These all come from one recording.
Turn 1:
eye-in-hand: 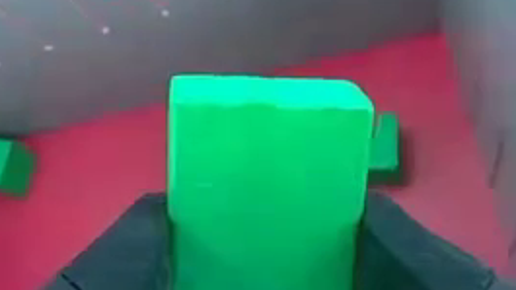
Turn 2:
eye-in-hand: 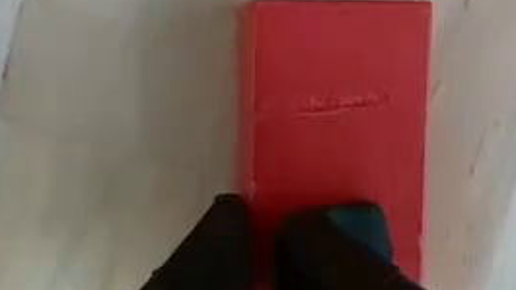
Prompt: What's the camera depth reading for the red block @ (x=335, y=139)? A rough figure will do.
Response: The camera is 4 in from the red block @ (x=335, y=139).

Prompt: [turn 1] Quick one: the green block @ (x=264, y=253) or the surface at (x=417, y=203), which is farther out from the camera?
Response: The surface at (x=417, y=203).

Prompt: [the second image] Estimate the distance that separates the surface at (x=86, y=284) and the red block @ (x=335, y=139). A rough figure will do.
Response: It's about 2 in.

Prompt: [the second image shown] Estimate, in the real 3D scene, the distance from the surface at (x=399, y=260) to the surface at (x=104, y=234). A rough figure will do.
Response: Somewhere around 2 in.

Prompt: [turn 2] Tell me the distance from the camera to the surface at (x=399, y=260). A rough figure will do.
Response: 4 in or so.

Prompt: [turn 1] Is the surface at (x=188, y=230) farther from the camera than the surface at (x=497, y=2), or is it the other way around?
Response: The farther one is the surface at (x=497, y=2).

